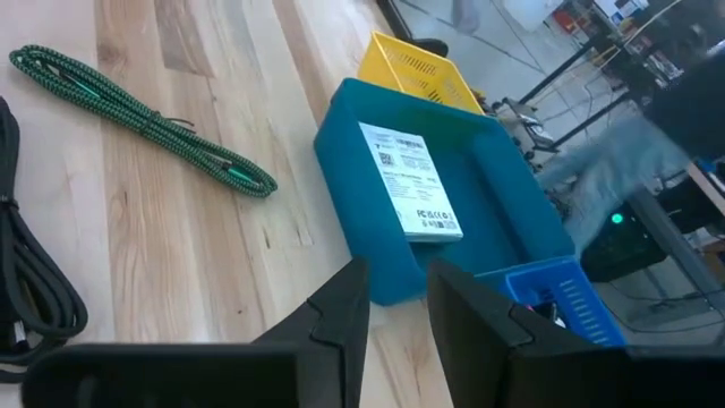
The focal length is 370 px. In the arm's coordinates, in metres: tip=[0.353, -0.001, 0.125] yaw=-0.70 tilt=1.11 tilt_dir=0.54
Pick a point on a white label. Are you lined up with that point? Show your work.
White label: pixel (399, 149)
Spot straight below the gripper: (237, 369)
Offset right in the image ~ 0.101 m
Offset up in the image ~ 0.206 m
Image right, in the arm's axes = (cos(yaw), sin(yaw)) = (cos(-0.70), sin(-0.70)) = (0.765, -0.644)
Image up, in the arm's axes = (-sin(yaw), cos(yaw)) = (0.644, 0.765)
Move = offset right * image right + offset up * image up = 0.101 * (0.765, -0.644) + 0.206 * (0.644, 0.765) = (0.210, 0.093) m
New position = tip + move = (0.353, -0.001) + (0.210, 0.093) = (0.563, 0.092) m
Length of the move = sqrt(0.210**2 + 0.093**2) = 0.230 m
Lined up (within 0.02 m)? 0.230 >= 0.02, so no
